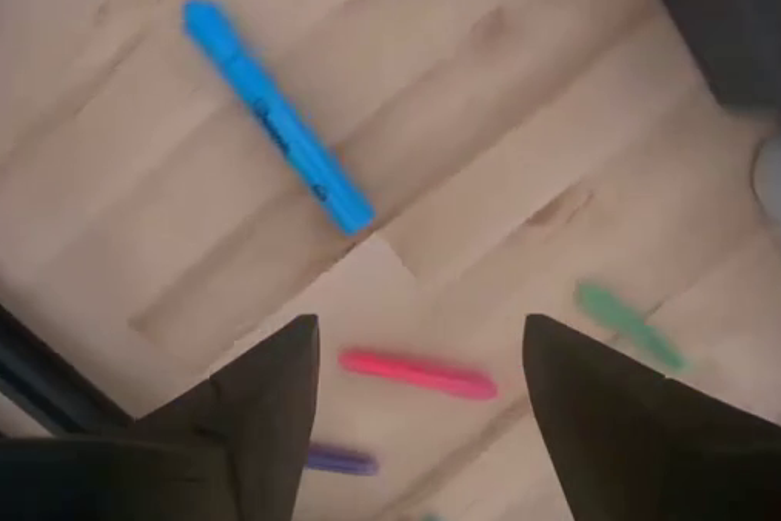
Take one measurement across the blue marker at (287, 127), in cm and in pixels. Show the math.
Real span ≈ 12.1 cm
Edges: (188, 0), (365, 226)
Span in the image = √((365 - 188)² + (226 - 0)²) = 287 px
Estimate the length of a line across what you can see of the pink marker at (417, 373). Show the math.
Real span ≈ 9.1 cm
Edges: (339, 357), (496, 390)
Span in the image = √((496 - 339)² + (390 - 357)²) = 160 px
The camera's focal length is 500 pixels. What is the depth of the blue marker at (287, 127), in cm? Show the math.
Distance = focal length × real span / span in the image = 500 × 12.1 / 287 = 21.1 cm
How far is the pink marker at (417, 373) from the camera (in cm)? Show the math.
Distance = focal length × real span / span in the image = 500 × 9.1 / 160 = 28.4 cm
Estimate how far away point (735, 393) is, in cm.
30.2
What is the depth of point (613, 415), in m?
0.073
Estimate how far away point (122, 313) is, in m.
0.248
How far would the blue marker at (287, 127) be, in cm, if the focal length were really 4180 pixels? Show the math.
Distance = focal length × real span / span in the image = 4180 × 12.1 / 287 = 176.2 cm
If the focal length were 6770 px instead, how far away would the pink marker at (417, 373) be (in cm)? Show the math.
Distance = focal length × real span / span in the image = 6770 × 9.1 / 160 = 385.0 cm
